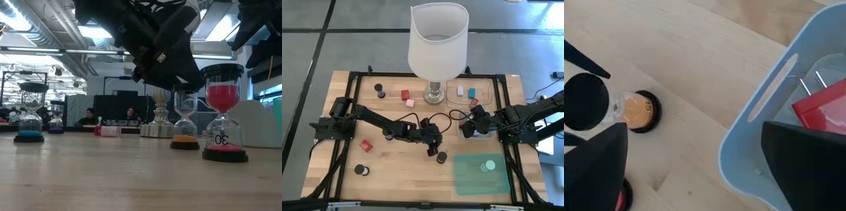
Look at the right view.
Tell me how much farther the gripper must advance to line up with the red plug block seen at (835, 109). I need it in mm. Tell me briefly.
About 91mm, forward only.
In image terms, is the red plug block seen at (835, 109) left of the end effector? True or false?
False.
